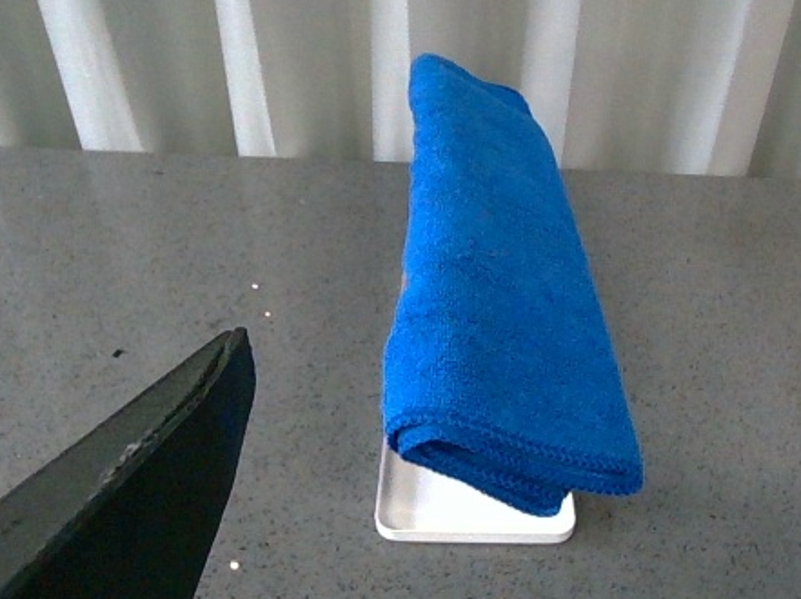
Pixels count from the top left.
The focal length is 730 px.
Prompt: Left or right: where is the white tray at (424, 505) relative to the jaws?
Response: Left.

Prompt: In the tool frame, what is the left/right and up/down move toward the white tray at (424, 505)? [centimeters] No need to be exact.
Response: Left: 3 centimeters / down: 26 centimeters.

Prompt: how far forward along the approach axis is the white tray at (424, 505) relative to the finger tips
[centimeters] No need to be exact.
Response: 18 centimeters.

